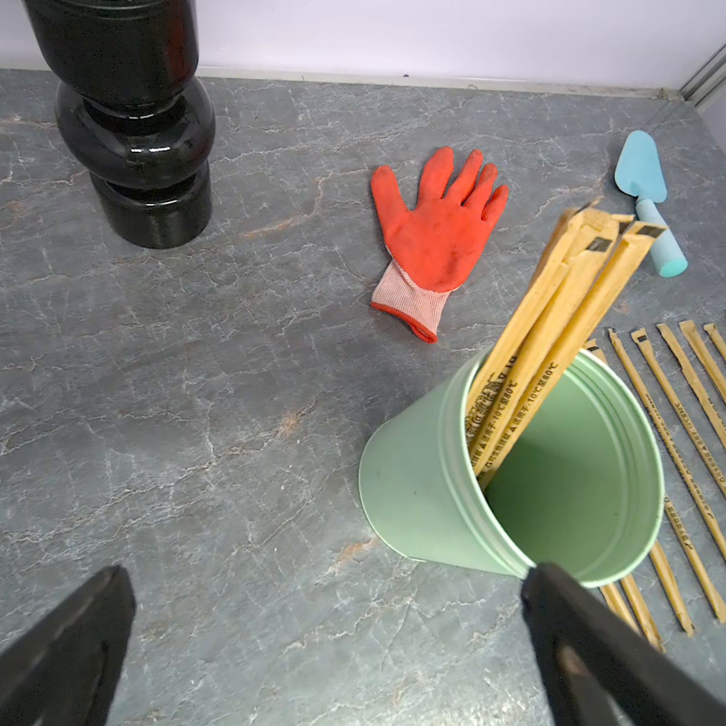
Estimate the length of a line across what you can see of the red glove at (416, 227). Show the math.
Physical size ≈ 11.1 cm
Edges: (376, 207), (477, 258)
Size in pixels = √((477 - 376)² + (258 - 207)²) = 113 px
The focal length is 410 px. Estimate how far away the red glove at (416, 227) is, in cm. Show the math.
Depth = focal length · physical size / size in pixels = 410 · 11.1 / 113 = 40.3 cm
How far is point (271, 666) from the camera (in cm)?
26.5
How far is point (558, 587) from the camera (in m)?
0.08
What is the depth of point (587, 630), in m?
0.07
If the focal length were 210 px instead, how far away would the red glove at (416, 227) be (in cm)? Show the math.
Depth = focal length · physical size / size in pixels = 210 · 11.1 / 113 = 20.6 cm
